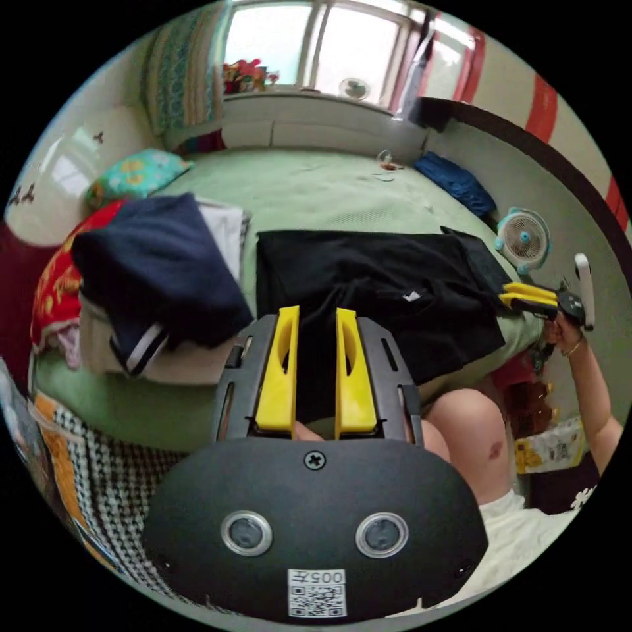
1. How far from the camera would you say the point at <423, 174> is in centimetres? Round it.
120 centimeters
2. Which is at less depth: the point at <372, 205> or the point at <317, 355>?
The point at <317, 355>
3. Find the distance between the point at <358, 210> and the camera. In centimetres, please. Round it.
59 centimeters
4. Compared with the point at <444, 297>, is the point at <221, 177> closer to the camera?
No
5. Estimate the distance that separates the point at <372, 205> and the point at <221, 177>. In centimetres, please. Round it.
74 centimeters
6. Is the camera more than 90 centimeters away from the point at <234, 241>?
No
